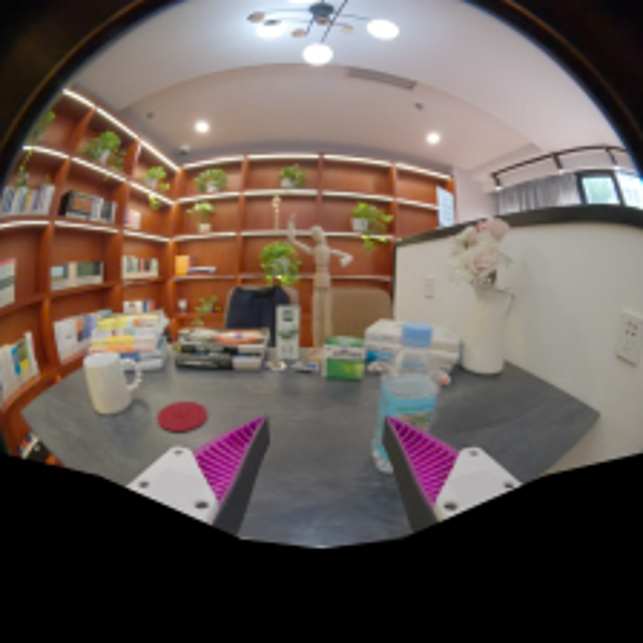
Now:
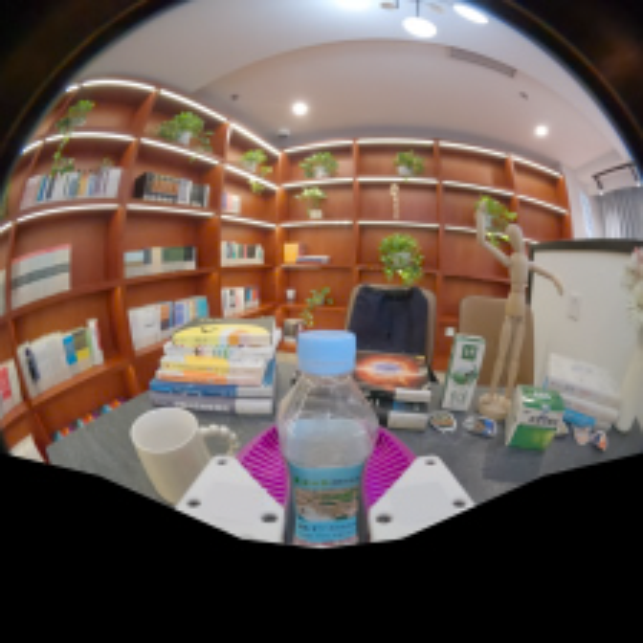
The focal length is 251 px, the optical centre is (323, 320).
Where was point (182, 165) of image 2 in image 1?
[97, 182]
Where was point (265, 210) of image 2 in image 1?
[161, 225]
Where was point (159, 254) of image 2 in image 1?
[74, 268]
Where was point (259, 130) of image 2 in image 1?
[164, 147]
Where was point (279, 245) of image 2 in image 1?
[172, 258]
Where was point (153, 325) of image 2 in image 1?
[71, 337]
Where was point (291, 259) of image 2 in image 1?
[182, 271]
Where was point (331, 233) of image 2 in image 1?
[218, 245]
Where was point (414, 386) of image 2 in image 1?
[253, 343]
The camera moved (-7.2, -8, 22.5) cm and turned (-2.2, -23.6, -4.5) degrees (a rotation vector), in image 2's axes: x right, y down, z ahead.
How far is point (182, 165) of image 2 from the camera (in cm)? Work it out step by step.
Same point in image 1: (97, 182)
Lens distortion: too large to triangulate
Estimated depth ≈ 138.8 cm
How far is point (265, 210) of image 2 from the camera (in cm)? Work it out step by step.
Same point in image 1: (161, 225)
Lens distortion: too large to triangulate
Estimated depth ≈ 252.3 cm
